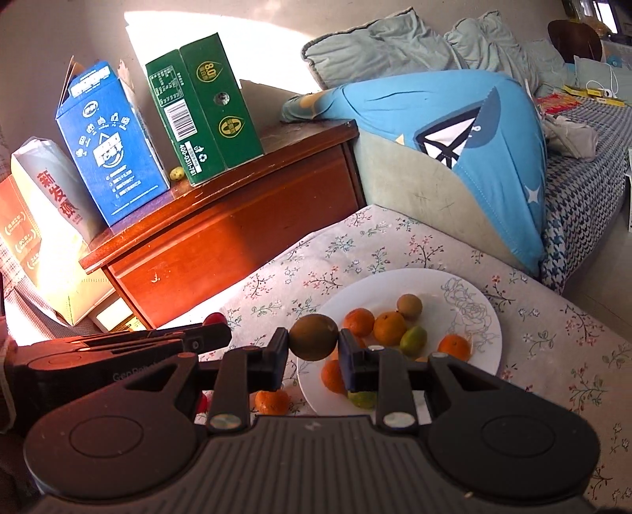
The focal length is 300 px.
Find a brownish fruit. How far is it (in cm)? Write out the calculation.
Pixel: (409, 304)
Edge pixels: (401, 315), (418, 297)
Size in the image = sqrt((418 - 401)^2 + (315 - 297)^2) = 25 px
True size: about 2.4 cm
Depth = focal length * true size / size in the image = 300 * 2.4 / 25 = 28.8 cm
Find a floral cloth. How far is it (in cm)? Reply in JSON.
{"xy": [545, 350], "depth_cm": 20.1}
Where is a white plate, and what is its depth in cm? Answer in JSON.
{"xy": [455, 307], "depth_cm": 27.8}
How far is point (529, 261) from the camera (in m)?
0.28
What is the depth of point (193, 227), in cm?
41.6
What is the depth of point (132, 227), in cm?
35.9
